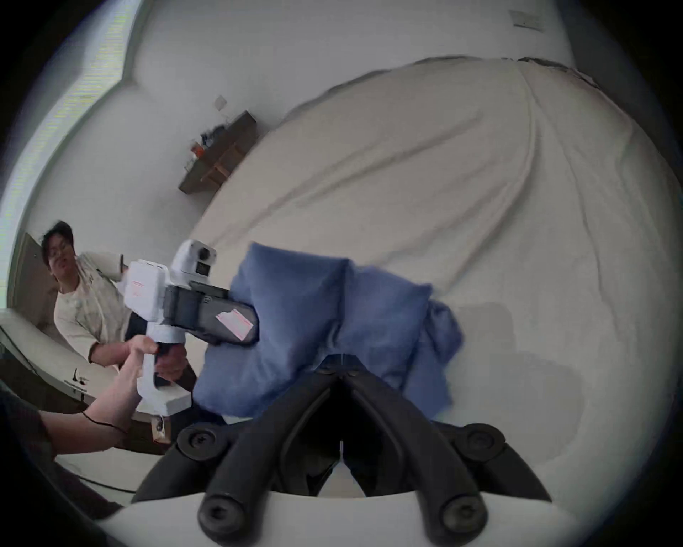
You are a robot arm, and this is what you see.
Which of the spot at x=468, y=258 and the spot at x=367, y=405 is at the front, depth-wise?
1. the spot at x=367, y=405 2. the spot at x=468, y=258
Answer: 1
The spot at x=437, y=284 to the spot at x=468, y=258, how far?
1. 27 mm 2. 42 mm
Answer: 2
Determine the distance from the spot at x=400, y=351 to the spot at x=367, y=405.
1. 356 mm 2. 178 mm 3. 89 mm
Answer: 3
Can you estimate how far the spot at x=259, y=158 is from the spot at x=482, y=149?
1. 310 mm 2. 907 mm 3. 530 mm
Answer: 2
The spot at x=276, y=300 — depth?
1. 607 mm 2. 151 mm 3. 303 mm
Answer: 2
